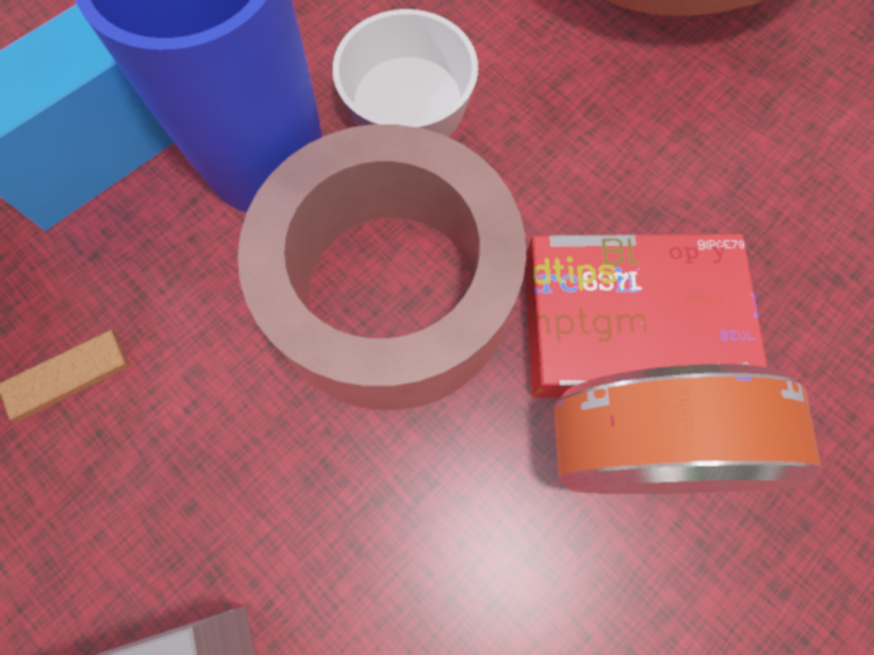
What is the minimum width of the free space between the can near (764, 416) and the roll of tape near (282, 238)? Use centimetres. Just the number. 3
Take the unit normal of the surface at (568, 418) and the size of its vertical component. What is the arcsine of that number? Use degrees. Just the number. 15
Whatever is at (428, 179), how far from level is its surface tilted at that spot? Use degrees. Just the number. 89
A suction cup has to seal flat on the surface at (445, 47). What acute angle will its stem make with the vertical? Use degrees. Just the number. 79
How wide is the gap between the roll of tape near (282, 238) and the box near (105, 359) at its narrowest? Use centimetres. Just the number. 6
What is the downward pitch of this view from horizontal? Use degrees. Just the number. 72
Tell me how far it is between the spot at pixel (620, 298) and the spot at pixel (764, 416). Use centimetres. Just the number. 8
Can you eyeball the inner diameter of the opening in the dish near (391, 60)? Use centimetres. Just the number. 6
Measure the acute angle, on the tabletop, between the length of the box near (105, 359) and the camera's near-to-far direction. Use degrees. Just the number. 61
